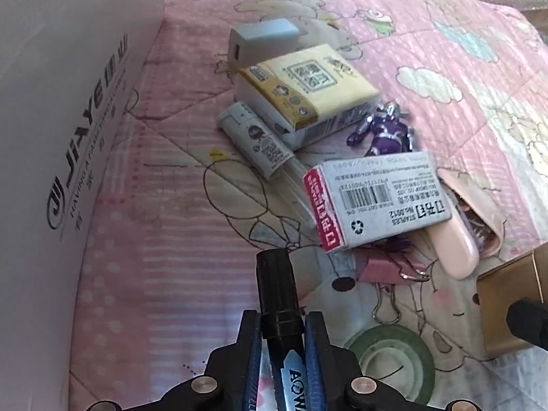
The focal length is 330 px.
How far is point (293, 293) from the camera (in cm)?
11.2
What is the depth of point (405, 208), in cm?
14.5
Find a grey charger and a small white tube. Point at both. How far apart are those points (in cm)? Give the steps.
Grey charger: at (265, 40), depth ≈ 18.5 cm
Small white tube: at (253, 139), depth ≈ 16.7 cm
Gap in the image plane ≈ 7.4 cm
Depth gap = 18.5 - 16.7 = 1.8 cm
Distance = sqrt(gap in the image plane^2 + depth gap^2) = sqrt(7.4^2 + 1.8^2) = 7.6 cm
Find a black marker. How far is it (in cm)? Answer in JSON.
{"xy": [290, 395], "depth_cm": 10.4}
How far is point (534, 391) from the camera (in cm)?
14.6
